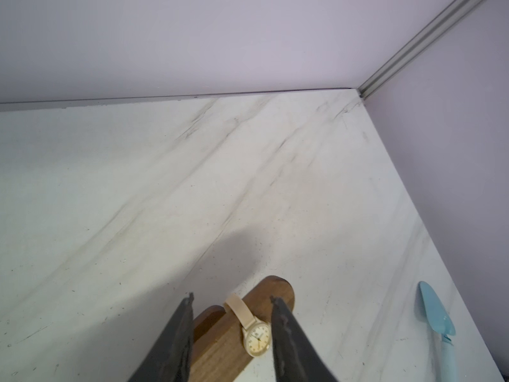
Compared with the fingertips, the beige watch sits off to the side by 2.2 cm right.
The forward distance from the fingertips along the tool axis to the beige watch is 7.5 cm.
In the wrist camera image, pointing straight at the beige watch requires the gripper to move down.
